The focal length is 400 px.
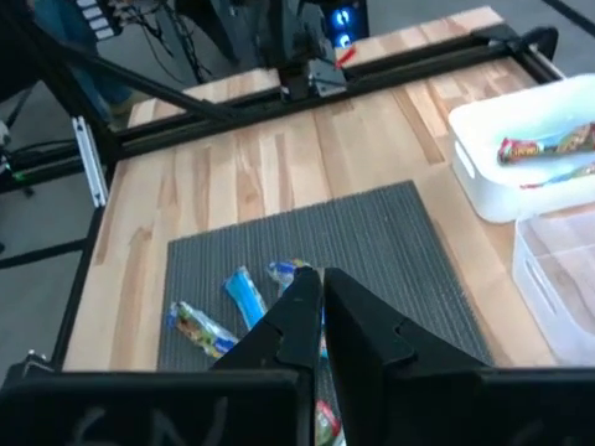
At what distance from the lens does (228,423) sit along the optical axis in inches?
1.35

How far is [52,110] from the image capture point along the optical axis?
2744 mm

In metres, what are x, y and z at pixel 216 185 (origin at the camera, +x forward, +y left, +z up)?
(0.642, 0.130, 0.061)

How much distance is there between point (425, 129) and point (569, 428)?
24.62 inches

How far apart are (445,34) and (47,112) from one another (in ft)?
9.410

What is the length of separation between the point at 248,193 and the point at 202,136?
0.189 m

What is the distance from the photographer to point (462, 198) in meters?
0.517

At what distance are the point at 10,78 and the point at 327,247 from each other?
3.401 meters

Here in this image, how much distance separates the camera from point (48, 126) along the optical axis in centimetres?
261.6

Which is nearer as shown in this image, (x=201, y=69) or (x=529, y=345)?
(x=529, y=345)

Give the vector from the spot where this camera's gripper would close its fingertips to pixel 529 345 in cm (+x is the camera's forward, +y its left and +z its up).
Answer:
(28.3, -21.6, -10.0)

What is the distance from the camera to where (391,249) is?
49.4cm

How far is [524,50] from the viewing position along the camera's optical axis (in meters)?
0.659

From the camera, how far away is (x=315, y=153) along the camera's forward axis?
2.090ft

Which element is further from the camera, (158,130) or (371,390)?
(158,130)

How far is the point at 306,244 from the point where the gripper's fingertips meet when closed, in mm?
417

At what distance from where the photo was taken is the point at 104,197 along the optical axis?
67.9 cm

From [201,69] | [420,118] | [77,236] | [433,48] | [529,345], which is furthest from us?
[77,236]

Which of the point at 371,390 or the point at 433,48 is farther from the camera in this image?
the point at 433,48

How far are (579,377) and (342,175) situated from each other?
565 mm

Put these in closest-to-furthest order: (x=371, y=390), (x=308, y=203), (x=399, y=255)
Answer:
(x=371, y=390), (x=399, y=255), (x=308, y=203)

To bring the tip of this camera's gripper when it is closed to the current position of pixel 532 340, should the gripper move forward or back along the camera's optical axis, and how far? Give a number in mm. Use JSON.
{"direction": "forward", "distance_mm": 284}

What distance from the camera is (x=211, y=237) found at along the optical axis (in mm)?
573

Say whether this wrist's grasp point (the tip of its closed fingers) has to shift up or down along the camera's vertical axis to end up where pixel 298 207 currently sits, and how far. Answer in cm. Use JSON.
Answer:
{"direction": "up", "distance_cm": 4.0}

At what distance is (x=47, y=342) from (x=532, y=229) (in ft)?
5.593

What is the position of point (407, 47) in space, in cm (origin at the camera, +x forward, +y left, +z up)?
(76.2, -20.8, 33.2)

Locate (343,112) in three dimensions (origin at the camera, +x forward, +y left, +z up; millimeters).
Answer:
(688, -79, 189)
